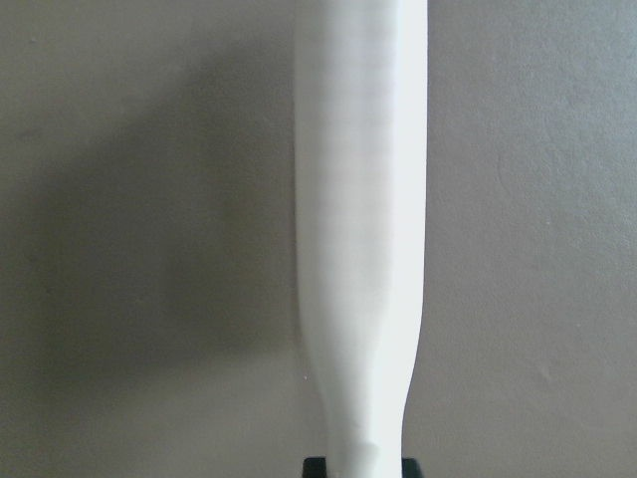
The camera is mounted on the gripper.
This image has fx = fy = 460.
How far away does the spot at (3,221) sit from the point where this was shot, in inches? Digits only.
8.3
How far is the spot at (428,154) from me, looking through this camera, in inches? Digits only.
8.2
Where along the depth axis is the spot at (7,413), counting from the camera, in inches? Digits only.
8.6
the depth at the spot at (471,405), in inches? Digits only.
8.5
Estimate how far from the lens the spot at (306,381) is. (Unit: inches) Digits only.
8.5
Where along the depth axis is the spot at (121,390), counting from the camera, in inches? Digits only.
8.5
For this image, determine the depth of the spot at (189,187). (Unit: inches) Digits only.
8.3
